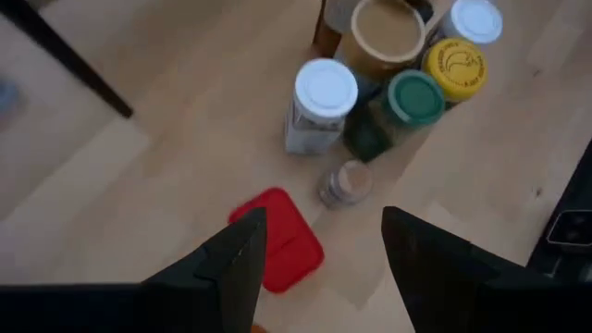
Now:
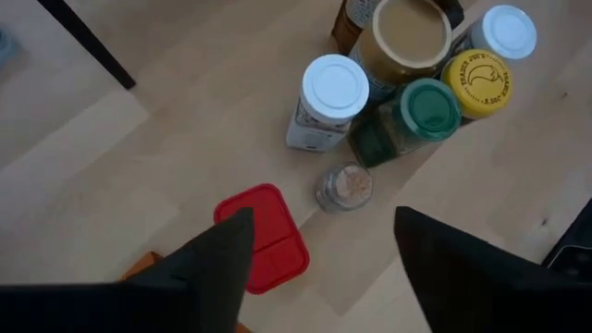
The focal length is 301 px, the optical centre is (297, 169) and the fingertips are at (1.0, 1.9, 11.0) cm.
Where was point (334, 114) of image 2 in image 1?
[329, 113]
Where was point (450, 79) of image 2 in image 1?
[430, 68]
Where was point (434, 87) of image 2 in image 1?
[417, 77]
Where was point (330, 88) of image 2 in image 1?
[322, 89]
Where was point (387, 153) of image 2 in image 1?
[381, 144]
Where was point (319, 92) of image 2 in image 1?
[312, 95]
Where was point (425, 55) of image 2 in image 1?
[404, 49]
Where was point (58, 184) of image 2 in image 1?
[69, 217]
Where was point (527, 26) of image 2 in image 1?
[492, 13]
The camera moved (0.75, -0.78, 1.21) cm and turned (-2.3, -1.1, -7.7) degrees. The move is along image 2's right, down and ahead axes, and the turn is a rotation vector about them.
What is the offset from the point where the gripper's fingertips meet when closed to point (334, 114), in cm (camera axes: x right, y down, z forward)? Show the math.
Same point in image 1: (329, 113)
Lens distortion: small
Without the rotation = (329, 113) rotated by (2.3, 1.1, 7.7) degrees = (343, 106)
Shift in x = 343 - 334 = 9 px, too small to triangulate
Depth by eye ≈ 19.1 cm
Right of the camera = (x - centre x) * depth / focal length = (334 - 297) * 19.1 / 301 = 2.3 cm
Down from the camera = (y - centre y) * depth / focal length = (114 - 169) * 19.1 / 301 = -3.5 cm
Offset = (right, down, depth) - fingertips = (2.3, -3.5, 19.1) - (1.0, 1.9, 11.0) = (1.3, -5.4, 8.1) cm
Between the fingers? no
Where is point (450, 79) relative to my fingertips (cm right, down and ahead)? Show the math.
Same point in image 1: (430, 68)
Lens distortion: small
Without the rotation = (430, 68) rotated by (2.3, 1.1, 7.7) degrees = (452, 73)
Shift in y = 73 - 79 = -6 px, too small to triangulate
Depth by eye ≈ 20.8 cm
Right of the camera ≈ 10.7 cm
Down from the camera ≈ -6.3 cm
Offset = (right, down, depth) - fingertips = (10.7, -6.3, 20.8) - (1.0, 1.9, 11.0) = (9.7, -8.2, 9.8) cm
Between the fingers? no
